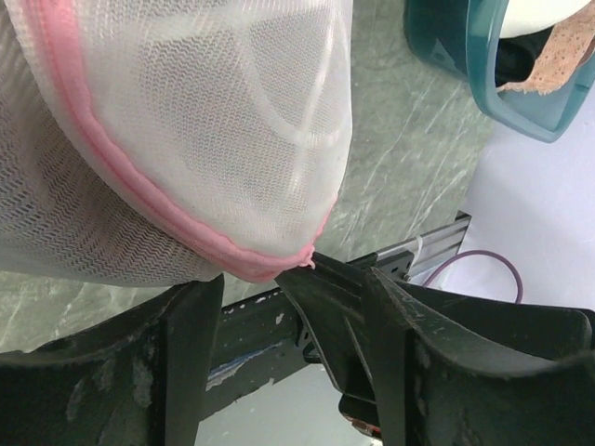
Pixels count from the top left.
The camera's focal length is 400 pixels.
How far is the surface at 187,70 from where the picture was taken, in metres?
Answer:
0.086 m
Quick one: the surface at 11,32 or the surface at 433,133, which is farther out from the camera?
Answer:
the surface at 433,133
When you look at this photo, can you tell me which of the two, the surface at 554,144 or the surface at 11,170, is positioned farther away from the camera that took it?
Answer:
the surface at 554,144
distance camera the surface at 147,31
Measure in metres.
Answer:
0.078 m
